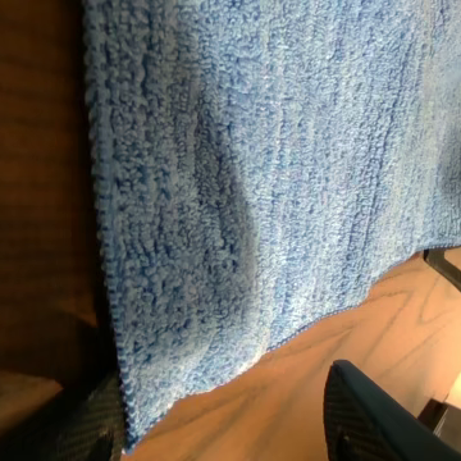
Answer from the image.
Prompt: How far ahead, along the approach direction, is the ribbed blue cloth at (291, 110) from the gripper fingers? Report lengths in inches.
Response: roughly 1.9 in

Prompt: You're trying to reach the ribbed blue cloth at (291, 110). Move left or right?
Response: right

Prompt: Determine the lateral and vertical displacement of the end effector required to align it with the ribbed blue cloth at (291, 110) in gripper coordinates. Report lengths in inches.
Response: right: 0.8 in, then up: 2.0 in

